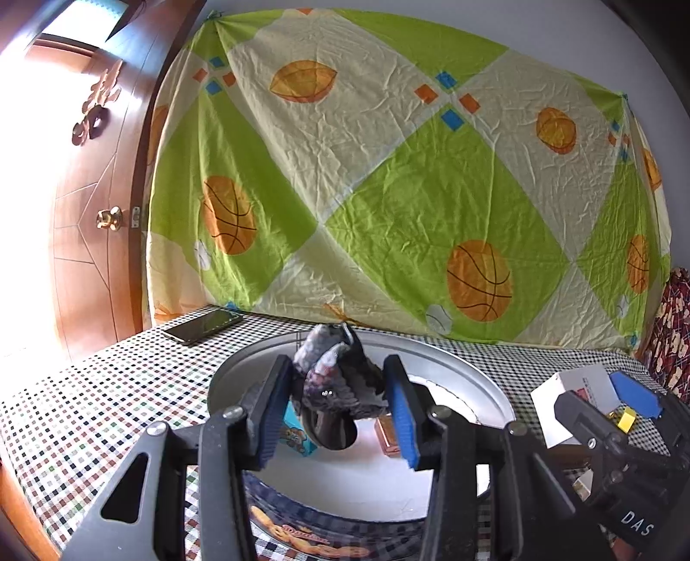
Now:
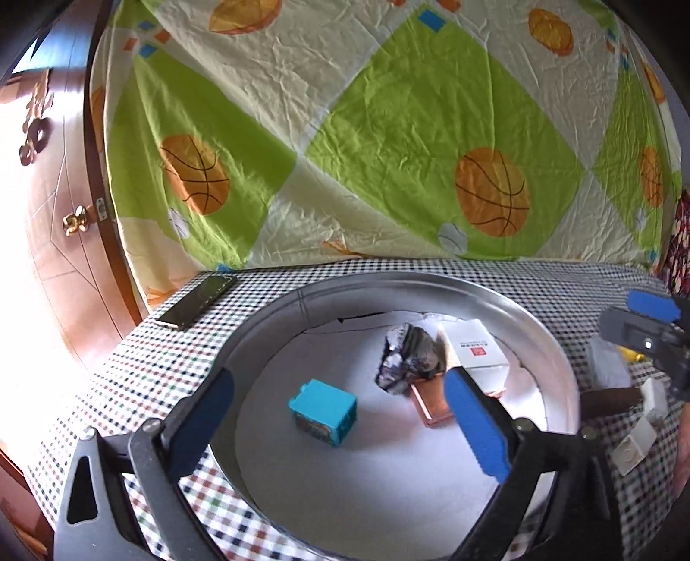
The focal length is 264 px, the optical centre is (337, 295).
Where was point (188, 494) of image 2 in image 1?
hidden
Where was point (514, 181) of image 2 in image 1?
[500, 271]
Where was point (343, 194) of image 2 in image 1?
[350, 265]
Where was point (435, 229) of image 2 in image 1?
[423, 308]
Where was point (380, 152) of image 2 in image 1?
[387, 234]
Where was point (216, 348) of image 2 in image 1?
[215, 366]
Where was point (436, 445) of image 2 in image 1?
[390, 470]
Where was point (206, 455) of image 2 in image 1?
hidden
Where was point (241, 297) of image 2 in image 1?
[244, 334]
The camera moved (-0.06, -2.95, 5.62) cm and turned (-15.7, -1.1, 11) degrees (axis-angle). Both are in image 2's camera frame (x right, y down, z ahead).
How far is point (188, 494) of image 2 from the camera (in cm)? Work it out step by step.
In image 1: hidden, so can't triangulate
Estimated depth ≈ 13.3 cm
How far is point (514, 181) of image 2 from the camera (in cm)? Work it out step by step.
In image 1: (500, 271)
Lens distortion: too large to triangulate
Estimated depth ≈ 34.2 cm
